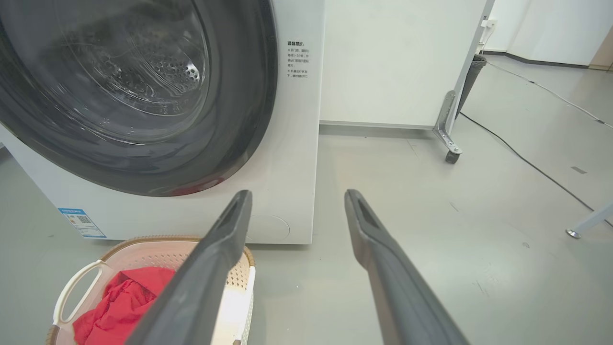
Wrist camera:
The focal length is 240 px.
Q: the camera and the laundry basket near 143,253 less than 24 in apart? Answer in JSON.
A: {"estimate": true}
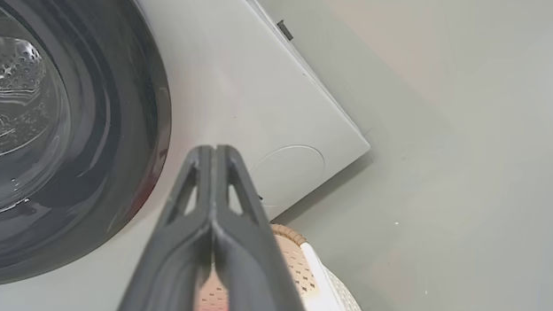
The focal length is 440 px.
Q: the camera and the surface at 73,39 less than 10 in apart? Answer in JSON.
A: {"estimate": false}
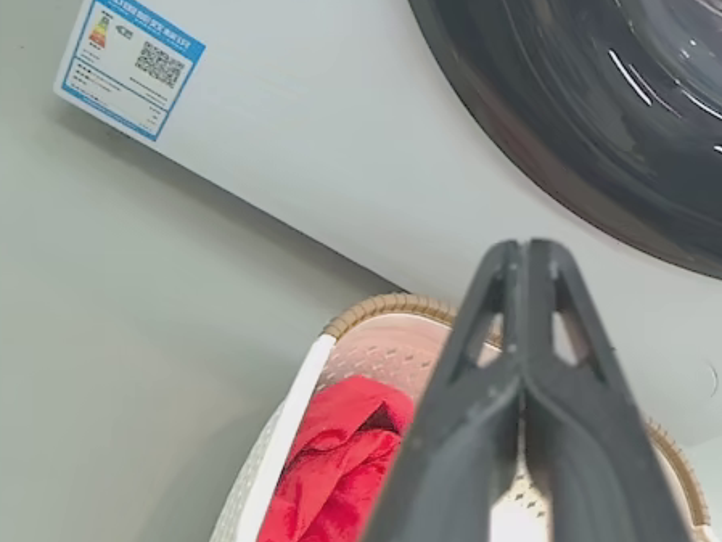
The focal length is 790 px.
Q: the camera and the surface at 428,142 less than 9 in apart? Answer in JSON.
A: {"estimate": false}
